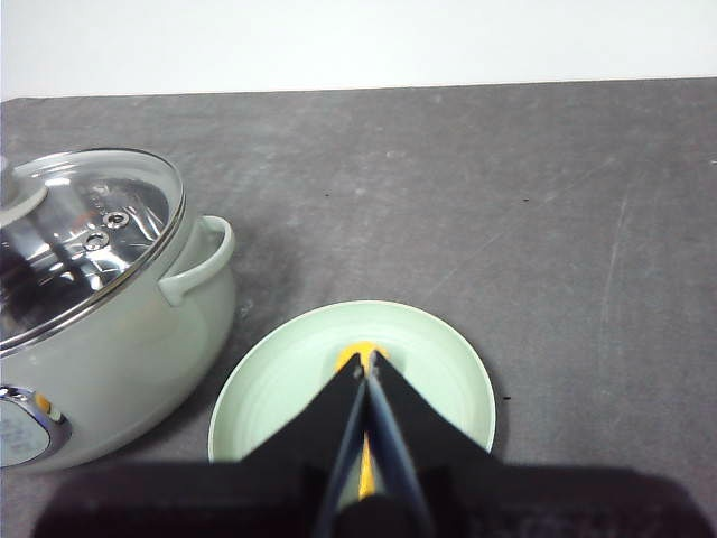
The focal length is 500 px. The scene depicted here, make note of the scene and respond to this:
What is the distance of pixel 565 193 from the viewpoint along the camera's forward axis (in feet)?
1.750

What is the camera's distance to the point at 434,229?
52.4 centimetres

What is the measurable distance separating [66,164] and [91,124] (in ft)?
1.612

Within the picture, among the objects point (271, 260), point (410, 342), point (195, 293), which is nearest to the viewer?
point (195, 293)

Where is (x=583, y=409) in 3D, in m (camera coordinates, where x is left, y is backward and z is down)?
(-0.151, -0.355, 0.099)

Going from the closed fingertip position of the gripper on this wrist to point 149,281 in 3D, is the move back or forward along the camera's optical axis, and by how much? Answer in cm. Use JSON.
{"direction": "forward", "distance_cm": 19.4}

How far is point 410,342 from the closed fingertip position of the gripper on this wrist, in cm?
27.9

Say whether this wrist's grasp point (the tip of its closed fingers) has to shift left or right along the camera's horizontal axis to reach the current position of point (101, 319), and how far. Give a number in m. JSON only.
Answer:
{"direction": "left", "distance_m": 0.160}

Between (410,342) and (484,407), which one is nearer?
(484,407)

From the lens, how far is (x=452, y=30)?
2.338 ft

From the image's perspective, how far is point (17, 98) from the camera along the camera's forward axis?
100.0 cm

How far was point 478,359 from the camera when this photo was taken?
366mm

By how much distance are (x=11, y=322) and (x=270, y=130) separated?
435mm

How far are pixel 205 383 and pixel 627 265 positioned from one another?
14.85 inches

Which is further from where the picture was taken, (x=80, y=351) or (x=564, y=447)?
(x=564, y=447)

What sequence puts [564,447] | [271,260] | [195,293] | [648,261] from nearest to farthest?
[564,447]
[195,293]
[648,261]
[271,260]

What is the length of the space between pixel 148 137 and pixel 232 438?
1.905 ft

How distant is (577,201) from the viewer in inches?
20.52

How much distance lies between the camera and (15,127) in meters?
0.893

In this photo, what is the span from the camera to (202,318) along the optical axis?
376 mm

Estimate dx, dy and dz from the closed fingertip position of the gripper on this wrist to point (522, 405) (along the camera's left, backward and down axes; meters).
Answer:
(-0.112, -0.231, 0.073)

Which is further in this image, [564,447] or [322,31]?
[322,31]

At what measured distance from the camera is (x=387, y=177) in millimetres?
606

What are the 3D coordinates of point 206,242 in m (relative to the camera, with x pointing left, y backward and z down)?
(0.120, -0.378, -0.019)

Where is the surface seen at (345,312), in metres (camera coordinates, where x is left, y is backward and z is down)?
(0.019, -0.426, 0.038)

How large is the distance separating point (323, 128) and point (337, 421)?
26.49 inches

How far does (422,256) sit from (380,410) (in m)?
0.398
